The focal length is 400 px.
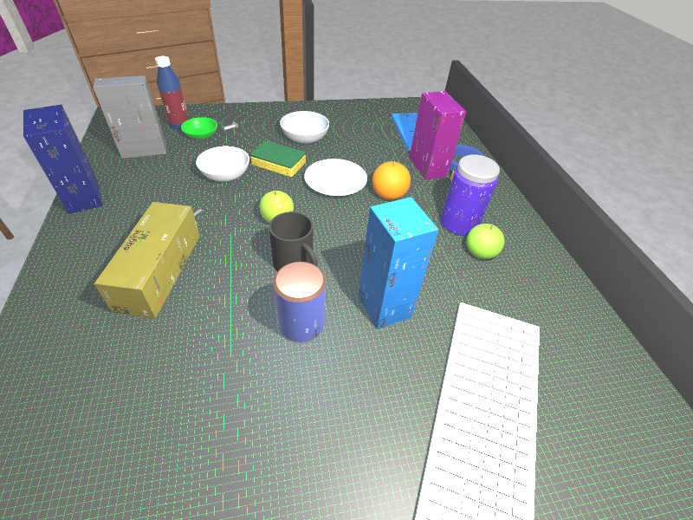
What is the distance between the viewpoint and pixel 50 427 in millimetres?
511

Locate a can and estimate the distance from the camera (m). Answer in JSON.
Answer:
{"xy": [300, 301], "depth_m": 0.540}

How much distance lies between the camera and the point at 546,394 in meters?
0.58

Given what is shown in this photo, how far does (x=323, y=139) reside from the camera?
1027 millimetres

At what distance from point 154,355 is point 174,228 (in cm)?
21.0

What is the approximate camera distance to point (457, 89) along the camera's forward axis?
116.5 centimetres

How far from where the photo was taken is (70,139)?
700 mm

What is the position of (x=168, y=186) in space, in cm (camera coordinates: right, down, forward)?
(-38.3, -15.8, 86.0)

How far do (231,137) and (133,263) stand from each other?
509mm

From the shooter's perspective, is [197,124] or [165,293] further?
[197,124]

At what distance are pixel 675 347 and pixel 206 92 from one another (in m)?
2.45

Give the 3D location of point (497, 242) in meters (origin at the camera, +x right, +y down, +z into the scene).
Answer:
(0.274, -0.032, 0.723)

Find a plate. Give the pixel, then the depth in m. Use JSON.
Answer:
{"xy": [335, 177], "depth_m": 0.913}

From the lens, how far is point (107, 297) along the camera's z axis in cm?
60.4

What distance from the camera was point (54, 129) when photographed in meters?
0.68

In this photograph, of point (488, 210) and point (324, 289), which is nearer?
point (324, 289)

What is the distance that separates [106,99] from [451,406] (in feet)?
2.87

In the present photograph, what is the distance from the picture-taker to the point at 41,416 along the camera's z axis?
0.52m

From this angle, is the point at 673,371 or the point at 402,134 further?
the point at 402,134

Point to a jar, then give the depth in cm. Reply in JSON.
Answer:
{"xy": [469, 193], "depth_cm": 72.9}

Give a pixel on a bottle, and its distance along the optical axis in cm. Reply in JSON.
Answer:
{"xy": [171, 94], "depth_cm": 95.3}
